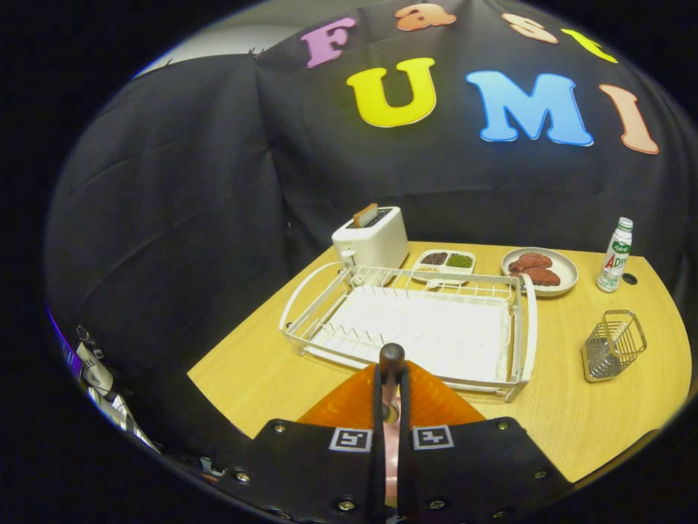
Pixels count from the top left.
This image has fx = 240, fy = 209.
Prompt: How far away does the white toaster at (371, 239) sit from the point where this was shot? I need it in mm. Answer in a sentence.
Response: Along the camera's viewing axis, the white toaster at (371, 239) is 502 mm out.

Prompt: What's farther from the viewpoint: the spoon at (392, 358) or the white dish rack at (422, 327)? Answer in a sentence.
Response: Between the spoon at (392, 358) and the white dish rack at (422, 327), the object deeper in the scene is the white dish rack.

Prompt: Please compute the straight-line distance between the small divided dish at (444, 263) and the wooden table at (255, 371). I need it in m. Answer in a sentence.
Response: The wooden table at (255, 371) lies at a distance from the small divided dish at (444, 263) of about 0.517 m.

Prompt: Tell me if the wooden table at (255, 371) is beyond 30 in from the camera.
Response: No.

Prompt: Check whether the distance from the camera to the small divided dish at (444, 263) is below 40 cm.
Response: No.

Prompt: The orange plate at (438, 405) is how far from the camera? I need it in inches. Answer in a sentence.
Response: The orange plate at (438, 405) has a depth from the camera of 3.2 in.

